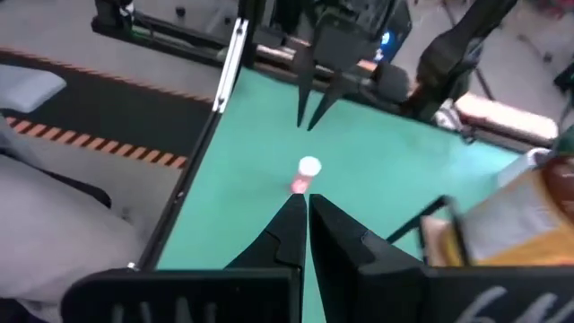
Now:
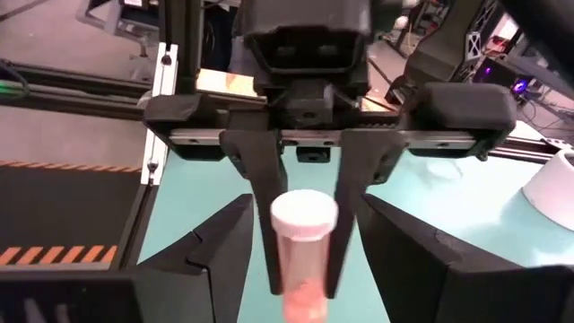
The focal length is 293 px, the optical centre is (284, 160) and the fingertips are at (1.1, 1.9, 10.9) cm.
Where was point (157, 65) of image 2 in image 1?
[233, 34]
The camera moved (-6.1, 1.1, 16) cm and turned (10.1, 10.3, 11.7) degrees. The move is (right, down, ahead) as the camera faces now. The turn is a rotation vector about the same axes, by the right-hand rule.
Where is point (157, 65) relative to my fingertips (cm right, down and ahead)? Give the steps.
Match in image 1: (233, 34)
Lens distortion: small
Without the rotation = (233, 34) rotated by (-10.1, -10.3, -11.7) degrees = (161, 104)
Shift in y = 104 − 65 = 39 px
Pixels from centre = 104 − 160 = -56 px
Depth = (focal length × move down − pixels from centre × move ahead) / shift = (293 × 1.1 − (-56) × 16) / 39 = (322.3 − (-896)) / 39 = 1218.3 / 39 = 31.2 cm
Right of the camera ≈ -13.8 cm
Down from the camera ≈ -10.2 cm
From the fingertips = (right, down, depth) − fingertips = (-13.8, -10.2, 31.2) − (1.1, 1.9, 10.9) = (-14.9, -12.1, 20.3) cm
Between the fingers? no
